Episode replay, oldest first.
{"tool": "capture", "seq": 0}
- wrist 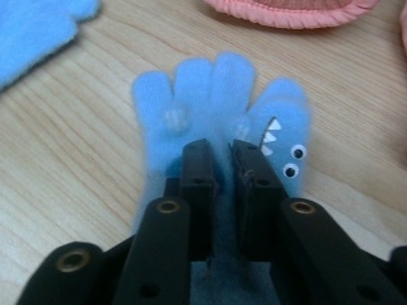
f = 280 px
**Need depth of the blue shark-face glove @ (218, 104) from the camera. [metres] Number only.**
0.110

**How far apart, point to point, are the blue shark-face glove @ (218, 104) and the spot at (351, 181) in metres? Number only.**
0.064

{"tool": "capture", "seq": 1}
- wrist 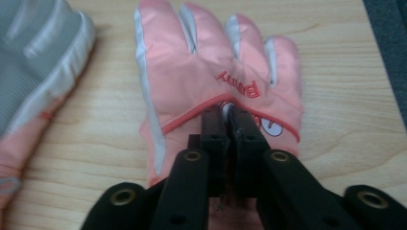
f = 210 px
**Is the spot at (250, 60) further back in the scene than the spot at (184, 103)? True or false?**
true

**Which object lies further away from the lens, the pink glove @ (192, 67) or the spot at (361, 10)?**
spot at (361, 10)

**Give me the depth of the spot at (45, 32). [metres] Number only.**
0.157

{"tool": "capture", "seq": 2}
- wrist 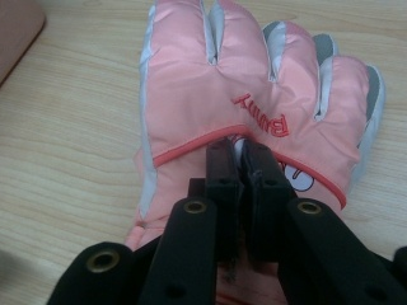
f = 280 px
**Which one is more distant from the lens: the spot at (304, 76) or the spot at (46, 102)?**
spot at (46, 102)

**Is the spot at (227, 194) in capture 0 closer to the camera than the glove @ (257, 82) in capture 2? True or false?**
true

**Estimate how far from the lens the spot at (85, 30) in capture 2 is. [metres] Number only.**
0.260

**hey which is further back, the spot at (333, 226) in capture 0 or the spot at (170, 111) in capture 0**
spot at (170, 111) in capture 0

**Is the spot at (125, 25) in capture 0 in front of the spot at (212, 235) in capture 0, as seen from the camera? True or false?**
false

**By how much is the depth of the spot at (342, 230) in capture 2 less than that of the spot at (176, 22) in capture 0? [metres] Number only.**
0.092

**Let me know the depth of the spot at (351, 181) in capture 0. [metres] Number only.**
0.116

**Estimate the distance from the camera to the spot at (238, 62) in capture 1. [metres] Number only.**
0.129

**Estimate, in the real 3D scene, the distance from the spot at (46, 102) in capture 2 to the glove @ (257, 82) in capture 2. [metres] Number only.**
0.185

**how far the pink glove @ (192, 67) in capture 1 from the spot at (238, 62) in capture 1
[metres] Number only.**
0.031

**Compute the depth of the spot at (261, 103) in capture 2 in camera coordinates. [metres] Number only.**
0.126

